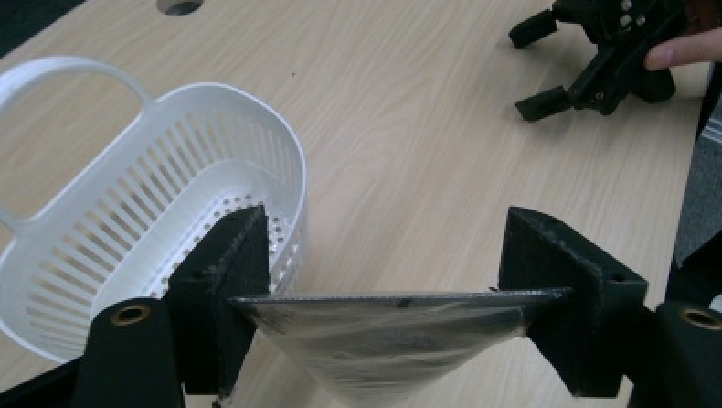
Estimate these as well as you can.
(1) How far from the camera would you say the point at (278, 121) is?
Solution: 22 centimetres
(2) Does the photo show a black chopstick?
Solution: Nope
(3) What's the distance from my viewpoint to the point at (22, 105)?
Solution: 34 centimetres
